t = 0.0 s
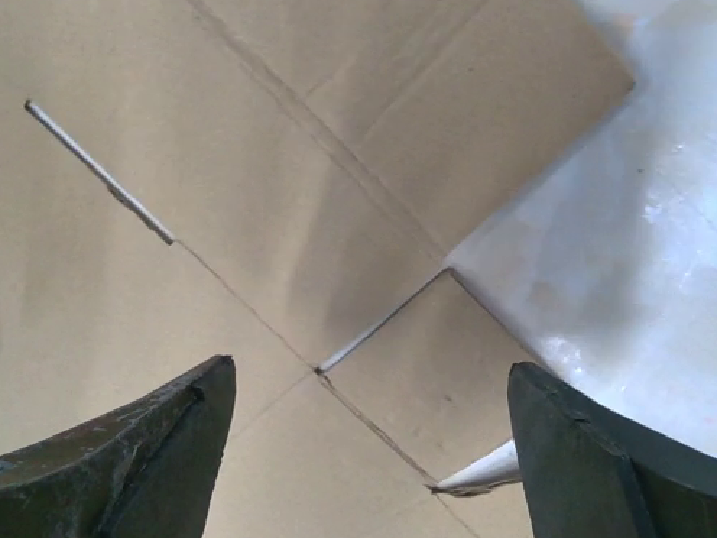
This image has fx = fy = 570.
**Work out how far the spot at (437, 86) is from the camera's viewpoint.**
14.1 cm

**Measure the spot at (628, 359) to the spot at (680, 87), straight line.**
7.2 cm

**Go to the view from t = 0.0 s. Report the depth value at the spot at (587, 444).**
9.0 cm

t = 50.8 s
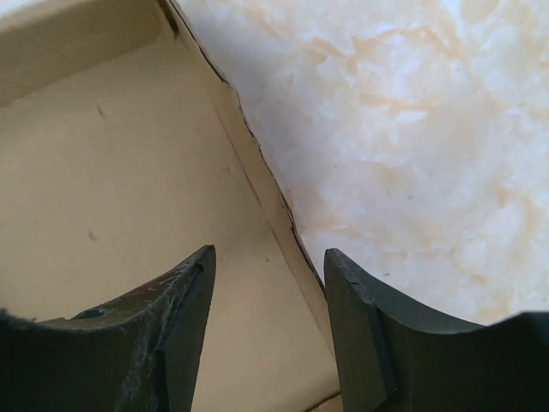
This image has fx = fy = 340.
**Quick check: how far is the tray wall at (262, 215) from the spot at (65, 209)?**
10.7 cm

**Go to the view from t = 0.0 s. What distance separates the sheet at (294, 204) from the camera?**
16.5 cm

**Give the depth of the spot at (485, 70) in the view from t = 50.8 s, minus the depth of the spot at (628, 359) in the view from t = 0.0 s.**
4.0 cm

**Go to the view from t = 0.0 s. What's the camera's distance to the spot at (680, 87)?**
12.6 cm

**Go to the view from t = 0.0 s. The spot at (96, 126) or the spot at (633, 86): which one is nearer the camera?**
The spot at (633, 86)

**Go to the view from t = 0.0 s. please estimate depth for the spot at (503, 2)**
13.0 cm

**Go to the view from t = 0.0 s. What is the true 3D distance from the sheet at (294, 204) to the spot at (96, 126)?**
6.5 cm

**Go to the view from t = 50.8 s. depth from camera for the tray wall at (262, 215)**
19.6 cm

